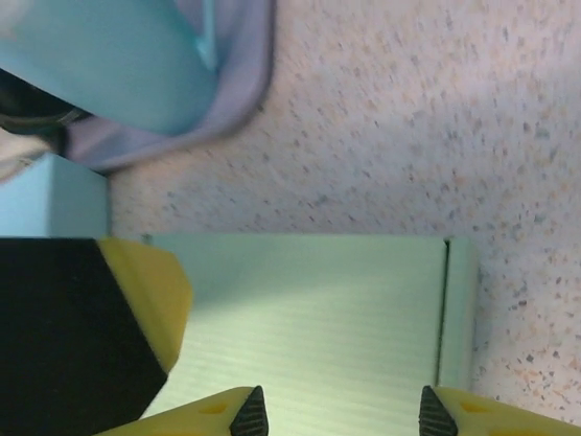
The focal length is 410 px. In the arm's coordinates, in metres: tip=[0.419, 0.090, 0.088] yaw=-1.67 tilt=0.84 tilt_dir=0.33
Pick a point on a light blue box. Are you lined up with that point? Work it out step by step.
Light blue box: at (56, 198)
Going straight down, the gripper lands at: (396, 397)
Offset right in the image ~ -0.209 m
Offset up in the image ~ 0.111 m
Image right, in the arm's axes = (cos(yaw), sin(yaw)) = (cos(-1.67), sin(-1.67)) = (-0.099, -0.995)
Image up, in the arm's axes = (-sin(yaw), cos(yaw)) = (0.995, -0.099)
Move = offset right * image right + offset up * image up = -0.209 * (-0.099, -0.995) + 0.111 * (0.995, -0.099) = (0.131, 0.197) m
Target = tip + move = (0.419, 0.090) + (0.131, 0.197) = (0.550, 0.287) m
Length of the move = sqrt(0.131**2 + 0.197**2) = 0.237 m
Lined up (within 0.02 m)? 0.237 >= 0.02, so no
